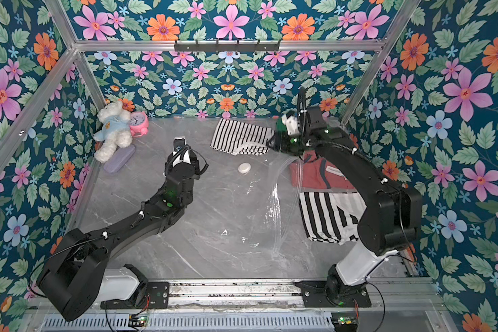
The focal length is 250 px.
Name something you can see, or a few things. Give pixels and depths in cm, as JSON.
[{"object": "pink alarm clock", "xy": [139, 120], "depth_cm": 118.6}, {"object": "lilac pouch", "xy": [121, 154], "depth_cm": 105.2}, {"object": "white teddy bear", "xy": [115, 130], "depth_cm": 107.8}]
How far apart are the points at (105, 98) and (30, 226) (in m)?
0.621
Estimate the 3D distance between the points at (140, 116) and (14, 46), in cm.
56.7
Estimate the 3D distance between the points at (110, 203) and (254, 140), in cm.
64.8
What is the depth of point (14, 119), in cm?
69.0
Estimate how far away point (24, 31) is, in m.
0.733
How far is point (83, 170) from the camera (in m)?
1.060
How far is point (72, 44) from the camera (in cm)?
93.1
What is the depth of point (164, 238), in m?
0.865
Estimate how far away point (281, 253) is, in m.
0.831
